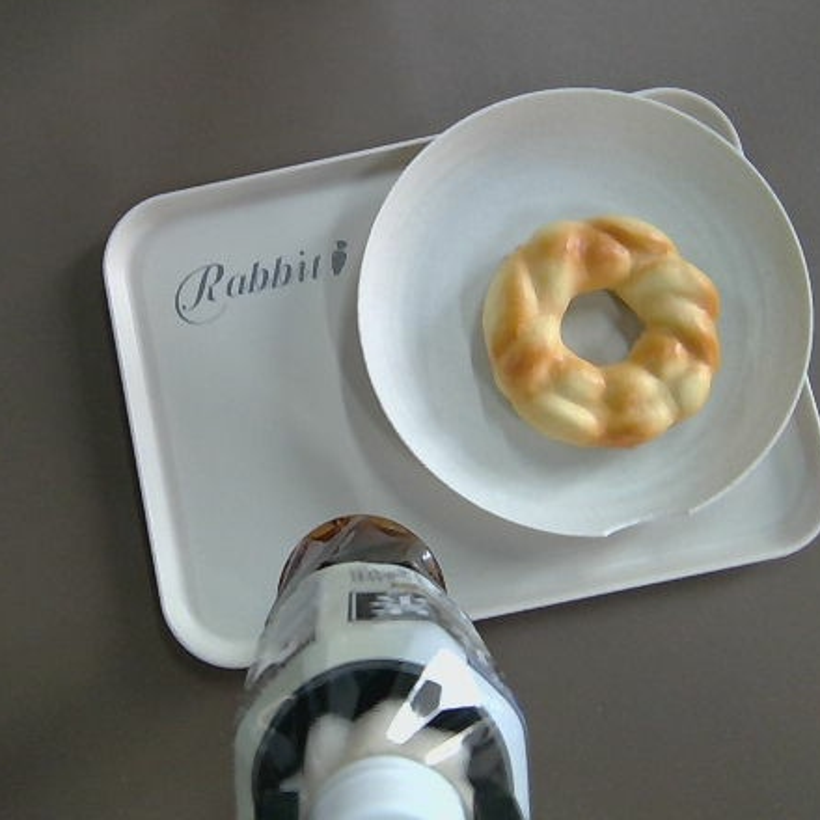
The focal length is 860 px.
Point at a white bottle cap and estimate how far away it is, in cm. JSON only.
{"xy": [386, 787], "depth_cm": 15.5}
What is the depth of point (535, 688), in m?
0.391
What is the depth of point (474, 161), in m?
0.406
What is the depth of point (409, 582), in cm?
22.0
